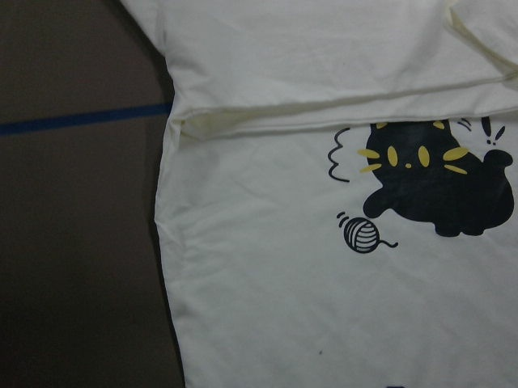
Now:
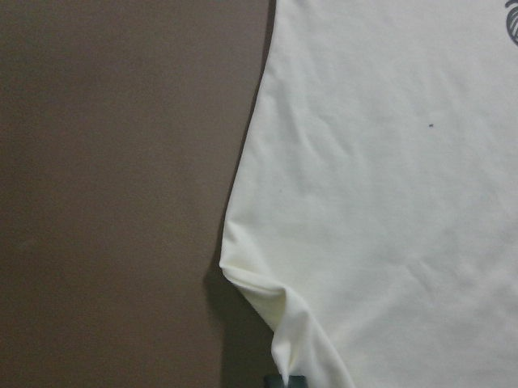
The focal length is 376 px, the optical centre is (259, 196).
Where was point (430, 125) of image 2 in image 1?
[320, 352]
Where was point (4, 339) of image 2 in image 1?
out of view
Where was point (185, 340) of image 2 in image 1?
out of view
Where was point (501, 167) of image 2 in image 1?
[382, 360]
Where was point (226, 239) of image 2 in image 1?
out of view
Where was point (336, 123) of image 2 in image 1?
out of view
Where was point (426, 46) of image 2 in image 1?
[295, 290]
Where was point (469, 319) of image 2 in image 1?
out of view
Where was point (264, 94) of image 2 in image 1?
out of view
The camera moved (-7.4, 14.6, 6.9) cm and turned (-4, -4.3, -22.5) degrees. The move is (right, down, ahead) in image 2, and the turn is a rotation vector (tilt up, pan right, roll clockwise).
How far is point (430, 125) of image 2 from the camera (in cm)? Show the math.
Match in image 1: (320, 352)
Lens distortion: small
With the camera's turn undone = (320, 352) rotated by (4, 4.3, 22.5) degrees = (288, 340)
Shift in y = 340 - 125 = 215 px
Pixels from centre = 340 - 196 = 144 px
Depth = (focal length * move down - pixels from centre * move ahead) / shift = (376 * 14.6 - 144 * 6.9) / 215 = (5489.6 - 993.6) / 215 = 4496 / 215 = 20.9 cm
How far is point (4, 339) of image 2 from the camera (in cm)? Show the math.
Match in image 1: out of view, so can't triangulate
Depth ~ 15.8 cm
